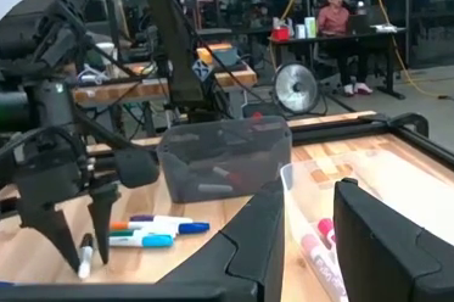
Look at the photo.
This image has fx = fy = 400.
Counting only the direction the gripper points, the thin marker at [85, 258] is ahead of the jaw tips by 26.6 cm.
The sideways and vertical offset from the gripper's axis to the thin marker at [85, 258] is 22.6 cm left and 23.0 cm down.
